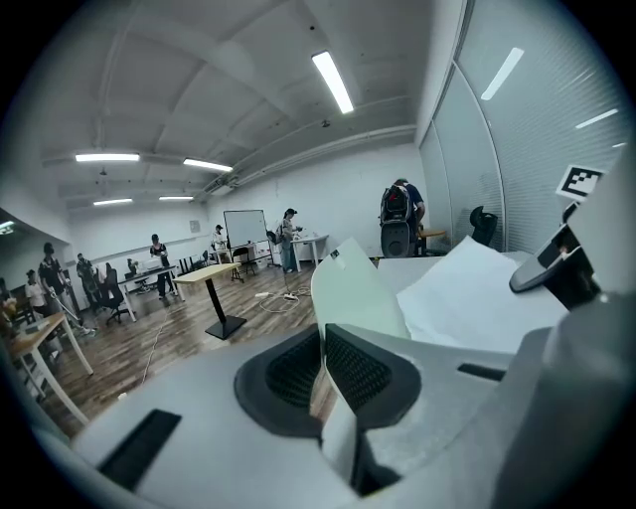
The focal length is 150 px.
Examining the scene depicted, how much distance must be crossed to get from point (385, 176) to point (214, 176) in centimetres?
525.8

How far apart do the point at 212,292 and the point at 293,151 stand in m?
3.842

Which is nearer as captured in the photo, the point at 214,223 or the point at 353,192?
the point at 353,192

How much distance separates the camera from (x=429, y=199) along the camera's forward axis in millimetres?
2451

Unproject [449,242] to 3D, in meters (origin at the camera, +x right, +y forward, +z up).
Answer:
(1.868, 1.792, 0.135)

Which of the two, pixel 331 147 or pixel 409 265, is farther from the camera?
pixel 331 147

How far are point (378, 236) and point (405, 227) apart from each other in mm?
1897

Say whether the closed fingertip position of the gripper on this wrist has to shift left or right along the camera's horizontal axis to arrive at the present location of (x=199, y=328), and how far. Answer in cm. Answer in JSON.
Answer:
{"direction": "left", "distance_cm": 159.2}

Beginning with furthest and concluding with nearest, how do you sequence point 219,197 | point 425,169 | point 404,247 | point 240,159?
point 219,197
point 240,159
point 425,169
point 404,247

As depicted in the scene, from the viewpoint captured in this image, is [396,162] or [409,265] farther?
[396,162]

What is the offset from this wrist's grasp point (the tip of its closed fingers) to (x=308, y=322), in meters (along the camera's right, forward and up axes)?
(-0.144, 1.441, -0.728)

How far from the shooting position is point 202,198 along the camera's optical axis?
198.33 inches

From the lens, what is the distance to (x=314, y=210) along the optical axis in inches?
149.37

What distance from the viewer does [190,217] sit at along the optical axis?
486.1 cm

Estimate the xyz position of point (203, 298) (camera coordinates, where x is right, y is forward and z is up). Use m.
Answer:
(-2.343, 2.472, -0.945)

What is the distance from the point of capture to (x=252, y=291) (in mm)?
2608

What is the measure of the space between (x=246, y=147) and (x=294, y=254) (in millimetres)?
3277

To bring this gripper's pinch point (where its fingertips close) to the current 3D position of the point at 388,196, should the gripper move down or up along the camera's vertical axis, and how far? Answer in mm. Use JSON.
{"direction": "up", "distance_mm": 670}

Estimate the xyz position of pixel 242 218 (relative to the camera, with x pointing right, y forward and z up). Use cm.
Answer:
(-197.3, 350.9, 84.1)

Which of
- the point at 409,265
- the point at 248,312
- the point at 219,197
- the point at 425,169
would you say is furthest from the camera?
the point at 219,197

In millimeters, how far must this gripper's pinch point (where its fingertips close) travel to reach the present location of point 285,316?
1822

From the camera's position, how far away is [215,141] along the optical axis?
2.776 meters

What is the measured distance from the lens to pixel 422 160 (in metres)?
2.402

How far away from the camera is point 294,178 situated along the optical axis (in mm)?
3850

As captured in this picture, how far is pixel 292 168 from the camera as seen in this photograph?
12.527 ft

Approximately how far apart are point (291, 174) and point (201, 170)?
289.2cm

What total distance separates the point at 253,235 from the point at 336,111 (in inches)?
143.73
